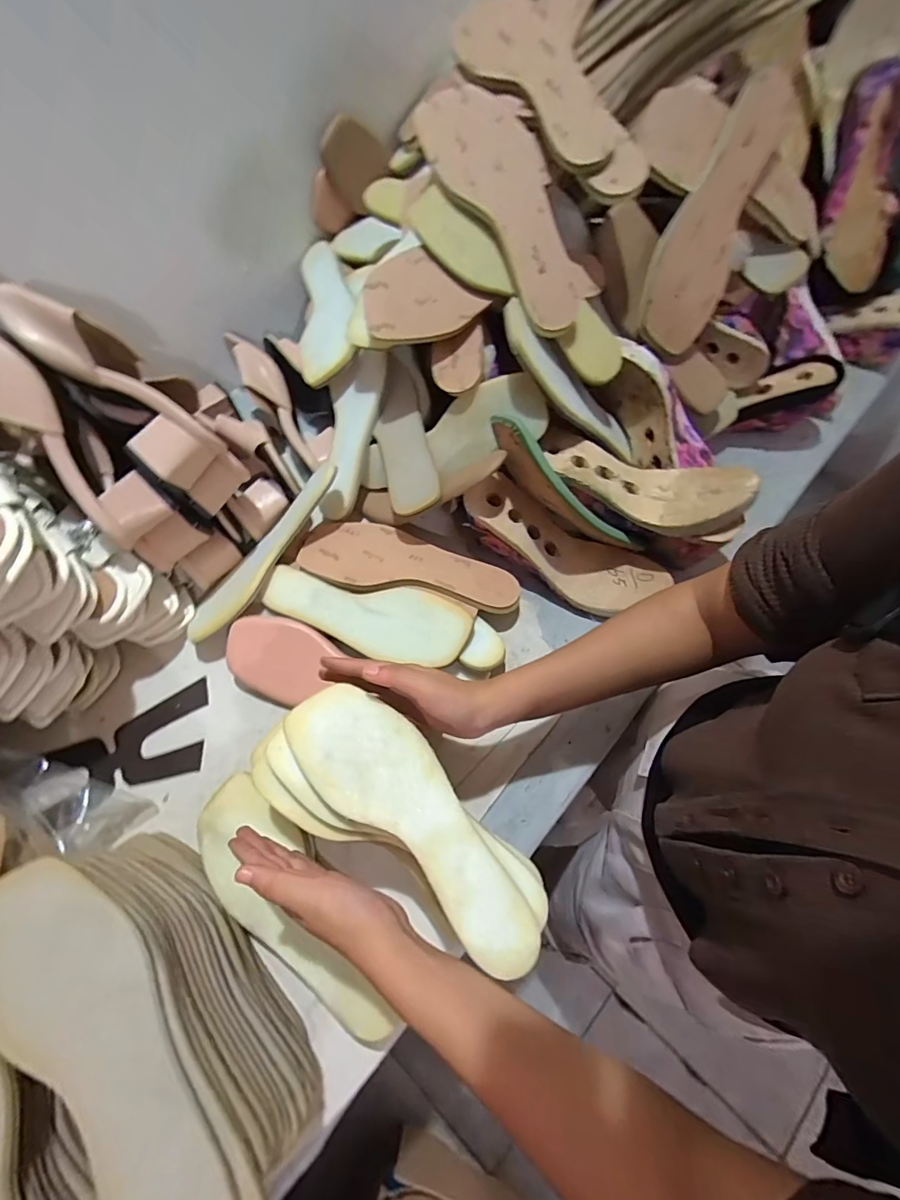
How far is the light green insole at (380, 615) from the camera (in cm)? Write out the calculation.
Opposite edges: (261, 600), (470, 635)
Real span ≈ 22.6 cm
Apparent span = √((470 − 261)² + (635 − 600)²) = 212 px
Focal length ≈ 480 px
Distance from the camera = focal length × real span / apparent span = 480 × 22.6 / 212 = 51.2 cm
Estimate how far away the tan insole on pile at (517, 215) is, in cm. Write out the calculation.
Opposite edges: (428, 95), (575, 319)
Real span ≈ 25.4 cm
Apparent span = √((575 − 428)² + (319 − 95)²) = 268 px
Distance from the camera = focal length × real span / apparent span = 480 × 25.4 / 268 = 45.5 cm
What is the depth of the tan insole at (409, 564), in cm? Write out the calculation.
Opposite edges: (302, 546), (521, 593)
Real span ≈ 25.1 cm
Apparent span = √((521 − 302)² + (593 − 546)²) = 224 px
Distance from the camera = focal length × real span / apparent span = 480 × 25.1 / 224 = 53.8 cm
